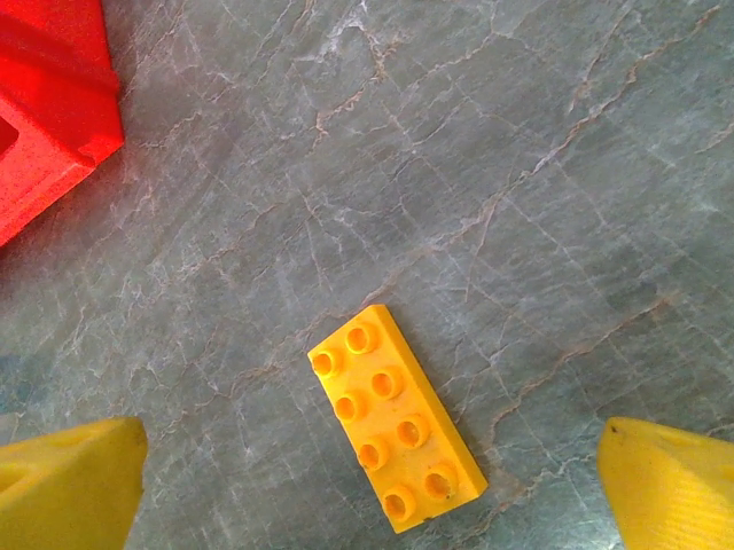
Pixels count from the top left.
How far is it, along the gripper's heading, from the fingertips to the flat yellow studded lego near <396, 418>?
Approx. 3.4 centimetres.

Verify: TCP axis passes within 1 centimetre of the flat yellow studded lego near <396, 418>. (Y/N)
N

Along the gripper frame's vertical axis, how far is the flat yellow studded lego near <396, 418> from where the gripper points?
Down 2.8 centimetres.

